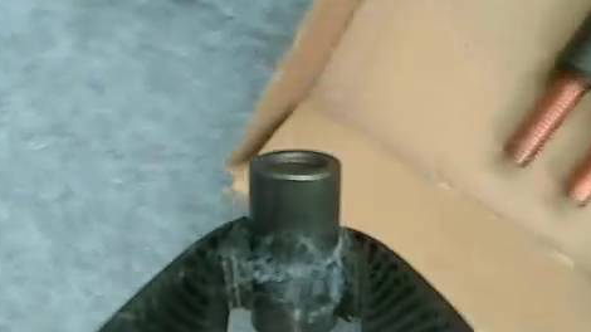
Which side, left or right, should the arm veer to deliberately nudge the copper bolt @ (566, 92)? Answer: Right
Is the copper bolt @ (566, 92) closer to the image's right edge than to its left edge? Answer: Yes
